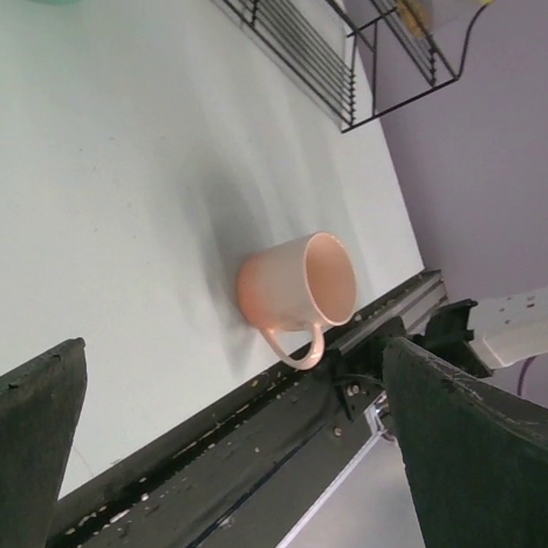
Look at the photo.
To fit around the pink cup, the fingers should spread 110 millimeters.
